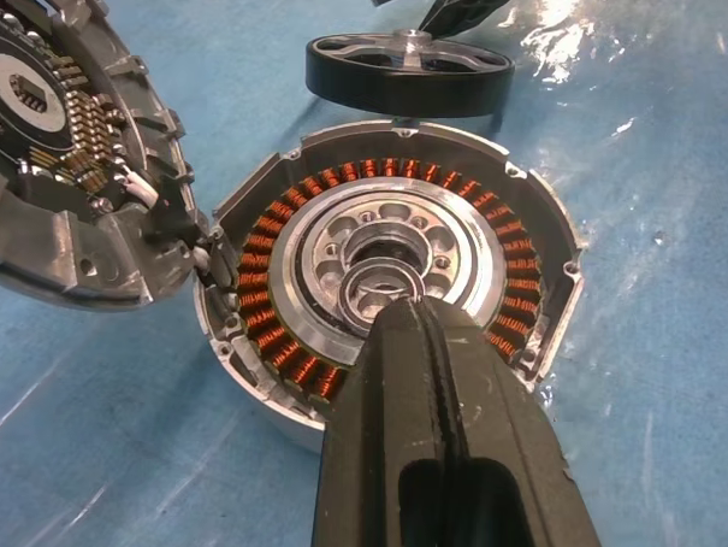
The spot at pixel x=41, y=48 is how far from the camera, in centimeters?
10.0
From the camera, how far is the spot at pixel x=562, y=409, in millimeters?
123
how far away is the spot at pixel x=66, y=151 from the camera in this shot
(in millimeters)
93
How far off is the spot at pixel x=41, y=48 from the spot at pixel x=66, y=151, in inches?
1.1
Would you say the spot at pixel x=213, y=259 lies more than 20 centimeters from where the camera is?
No
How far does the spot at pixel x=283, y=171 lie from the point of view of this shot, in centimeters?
13.5
